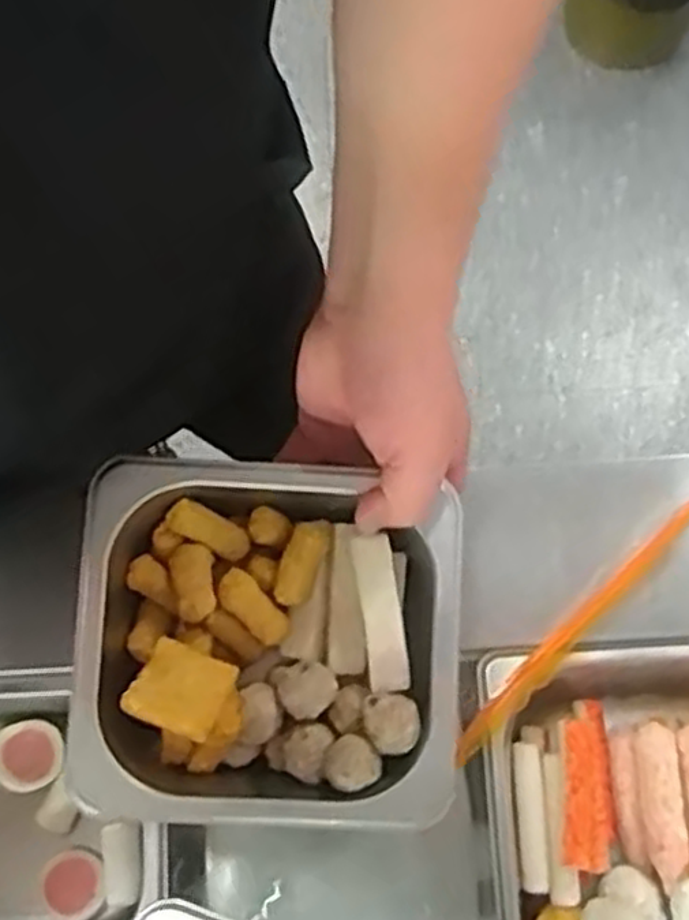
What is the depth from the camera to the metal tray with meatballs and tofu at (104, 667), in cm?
44.4
